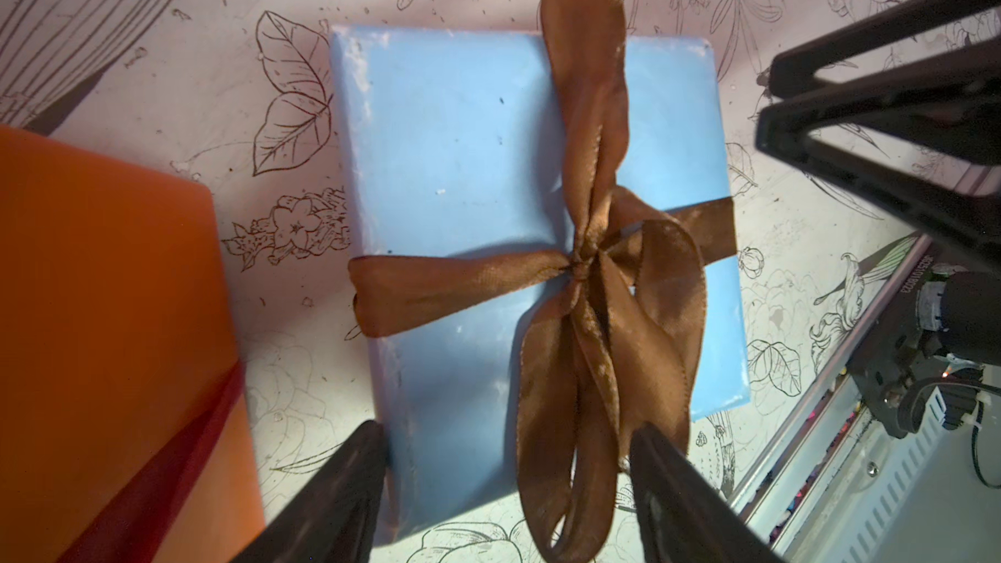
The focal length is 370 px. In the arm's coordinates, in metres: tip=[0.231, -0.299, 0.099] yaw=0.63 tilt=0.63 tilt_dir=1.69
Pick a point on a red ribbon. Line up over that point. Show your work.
Red ribbon: pixel (188, 457)
Going straight down, the gripper lands at: (499, 425)
Gap right in the picture ≈ -0.081 m
Gap up in the picture ≈ -0.005 m
Picture right, in the arm's axes = (cos(yaw), sin(yaw)) = (cos(0.63), sin(0.63)) = (0.808, 0.589)
Picture up, in the arm's axes = (-sin(yaw), cos(yaw)) = (-0.589, 0.808)
Move = gap right × picture right + gap up × picture up = -0.081 × (0.808, 0.589) + (-0.005) × (-0.589, 0.808) = (-0.063, -0.052) m
New position = tip + move = (0.231, -0.299) + (-0.063, -0.052) = (0.168, -0.351) m
Distance to move = √((-0.063)² + (-0.052)²) = 0.082 m
Lined up before the move (within 0.02 m)? 0.082 ≥ 0.02, so no
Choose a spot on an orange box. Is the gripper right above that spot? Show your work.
Orange box: pixel (103, 281)
Going straight down, the gripper lands at: (499, 425)
Gap right in the picture ≈ -0.092 m
Gap up in the picture ≈ 0.040 m
Picture right, in the arm's axes = (cos(yaw), sin(yaw)) = (cos(0.63), sin(0.63)) = (0.808, 0.589)
Picture up, in the arm's axes = (-sin(yaw), cos(yaw)) = (-0.589, 0.808)
Move = gap right × picture right + gap up × picture up = -0.092 × (0.808, 0.589) + 0.040 × (-0.589, 0.808) = (-0.098, -0.022) m
New position = tip + move = (0.231, -0.299) + (-0.098, -0.022) = (0.133, -0.321) m
Distance to move = √((-0.098)² + (-0.022)²) = 0.100 m
Lined up (within 0.02 m)? 0.100 ≥ 0.02, so no
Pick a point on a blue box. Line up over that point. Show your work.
Blue box: pixel (457, 137)
Going straight down, the gripper lands at: (499, 425)
Gap right in the picture ≈ -0.013 m
Gap up in the picture ≈ 0.076 m
Picture right, in the arm's axes = (cos(yaw), sin(yaw)) = (cos(0.63), sin(0.63)) = (0.808, 0.589)
Picture up, in the arm's axes = (-sin(yaw), cos(yaw)) = (-0.589, 0.808)
Move = gap right × picture right + gap up × picture up = -0.013 × (0.808, 0.589) + 0.076 × (-0.589, 0.808) = (-0.055, 0.054) m
New position = tip + move = (0.231, -0.299) + (-0.055, 0.054) = (0.176, -0.245) m
Distance to move = √((-0.055)² + 0.054²) = 0.077 m
Lined up before the move (within 0.02 m)? 0.077 ≥ 0.02, so no
